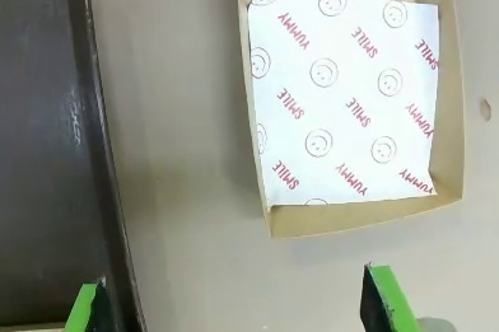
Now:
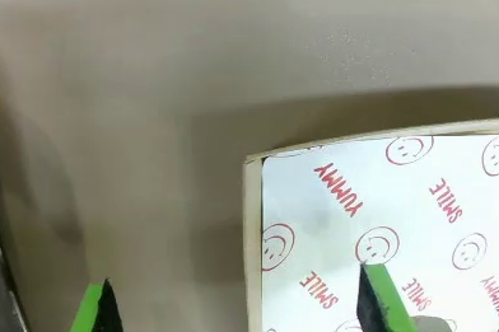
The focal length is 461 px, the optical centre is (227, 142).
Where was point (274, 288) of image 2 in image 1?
[261, 93]
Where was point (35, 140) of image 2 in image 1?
[112, 7]
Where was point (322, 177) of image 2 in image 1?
[283, 22]
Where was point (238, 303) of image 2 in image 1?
[238, 114]
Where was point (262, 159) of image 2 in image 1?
[248, 4]
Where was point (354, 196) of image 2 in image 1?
[304, 36]
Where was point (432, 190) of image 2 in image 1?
[353, 34]
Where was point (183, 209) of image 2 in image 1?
[202, 46]
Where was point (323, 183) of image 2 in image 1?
[284, 27]
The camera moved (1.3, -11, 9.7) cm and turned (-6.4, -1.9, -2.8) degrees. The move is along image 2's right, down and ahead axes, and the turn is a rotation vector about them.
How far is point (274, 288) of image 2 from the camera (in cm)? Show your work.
Same point in image 1: (261, 93)
Lens distortion: too large to triangulate
Depth by eye ≈ 16.8 cm
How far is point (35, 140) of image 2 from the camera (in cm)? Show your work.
Same point in image 1: (112, 7)
Lens distortion: too large to triangulate
Depth by eye ≈ 15.1 cm
